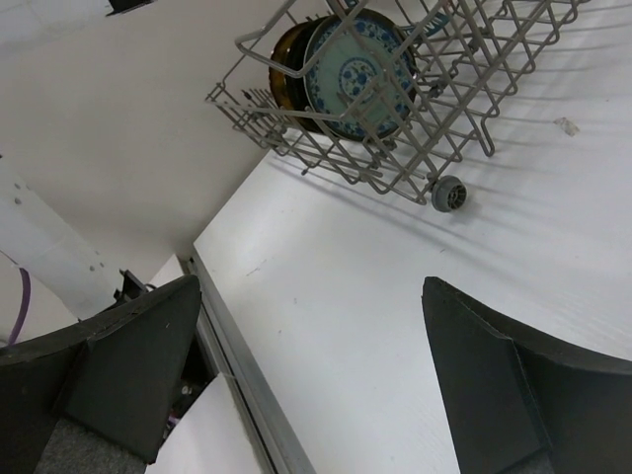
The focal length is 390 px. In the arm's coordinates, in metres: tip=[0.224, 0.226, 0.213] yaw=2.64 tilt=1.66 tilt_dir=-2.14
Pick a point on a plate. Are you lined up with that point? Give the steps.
Plate: at (346, 68)
Spot straight below the gripper: (500, 432)
Gap right in the image ≈ -0.010 m
Gap up in the image ≈ 0.371 m
Image right, in the arm's axes = (cos(yaw), sin(yaw)) = (cos(2.64), sin(2.64)) = (-0.877, 0.481)
Image up, in the arm's axes = (-sin(yaw), cos(yaw)) = (-0.481, -0.877)
Move = gap right · image right + gap up · image up = -0.010 · (-0.877, 0.481) + 0.371 · (-0.481, -0.877) = (-0.170, -0.330) m
Target = tip + move = (0.224, 0.226) + (-0.170, -0.330) = (0.054, -0.104) m
Length of the move = √((-0.170)² + (-0.330)²) = 0.371 m
Lined up (within 0.02 m)? 0.371 ≥ 0.02, so no
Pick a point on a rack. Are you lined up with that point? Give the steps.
Rack: at (472, 61)
Spot straight below the gripper: (500, 432)
Gap right in the image ≈ 0.110 m, ignoring height (the point only appears left of the landing spot because of the viewpoint)
Gap up in the image ≈ 0.369 m
Image right, in the arm's axes = (cos(yaw), sin(yaw)) = (cos(2.64), sin(2.64)) = (-0.877, 0.481)
Image up, in the arm's axes = (-sin(yaw), cos(yaw)) = (-0.481, -0.877)
Move = gap right · image right + gap up · image up = 0.110 · (-0.877, 0.481) + 0.369 · (-0.481, -0.877) = (-0.274, -0.271) m
Target = tip + move = (0.224, 0.226) + (-0.274, -0.271) = (-0.050, -0.045) m
Length of the move = √((-0.274)² + (-0.271)²) = 0.385 m
Lined up (within 0.02 m)? 0.385 ≥ 0.02, so no
